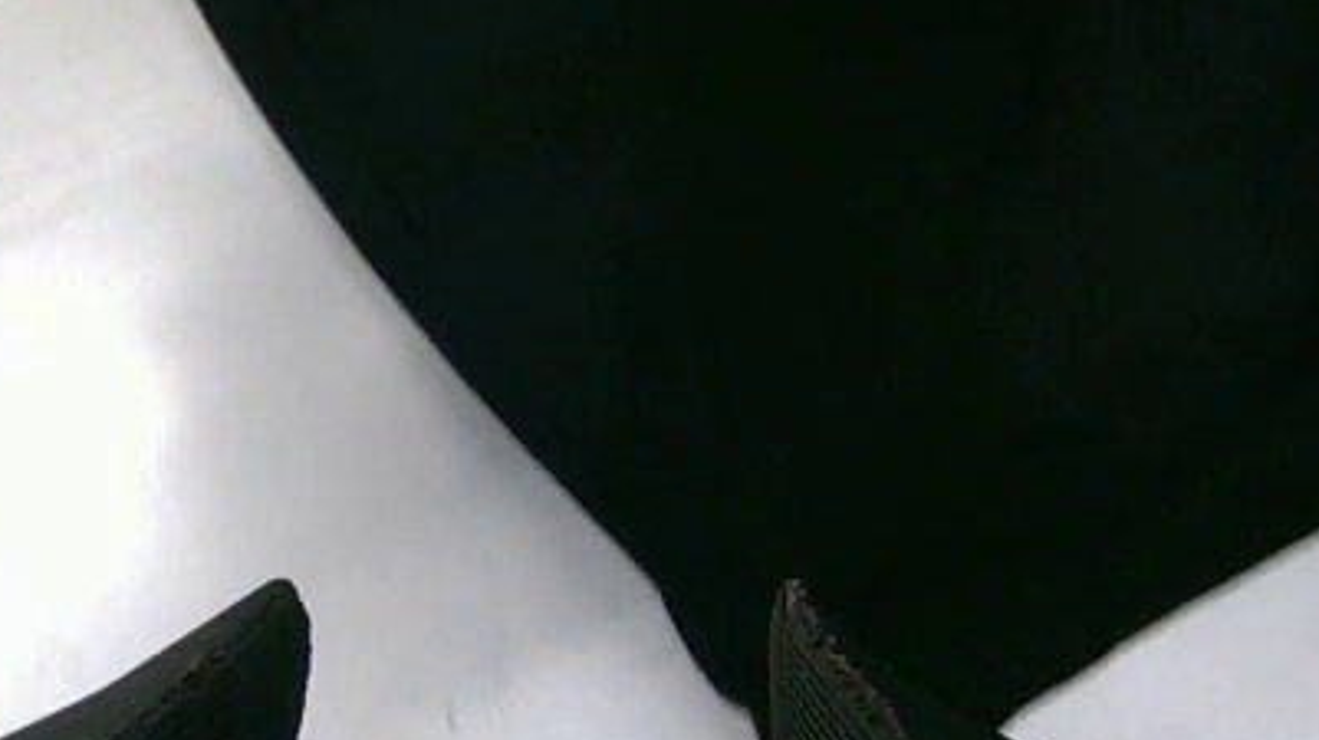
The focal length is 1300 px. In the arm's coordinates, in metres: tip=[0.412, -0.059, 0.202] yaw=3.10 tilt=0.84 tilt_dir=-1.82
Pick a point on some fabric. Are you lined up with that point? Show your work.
Fabric: pixel (886, 90)
Where the gripper would land, going straight down: (393, 472)
Error right in the picture ≈ 0.131 m
Error up in the picture ≈ 0.104 m
Picture right, in the arm's axes = (cos(yaw), sin(yaw)) = (cos(3.10), sin(3.10)) = (-0.999, 0.042)
Picture up, in the arm's axes = (-sin(yaw), cos(yaw)) = (-0.042, -0.999)
Move = error right × picture right + error up × picture up = 0.131 × (-0.999, 0.042) + 0.104 × (-0.042, -0.999) = (-0.135, -0.098) m
Goal = tip + move = (0.412, -0.059) + (-0.135, -0.098) = (0.277, -0.157) m
Length of the move = √((-0.135)² + (-0.098)²) = 0.167 m
Lined up (within 0.02 m)? 0.167 ≥ 0.02, so no
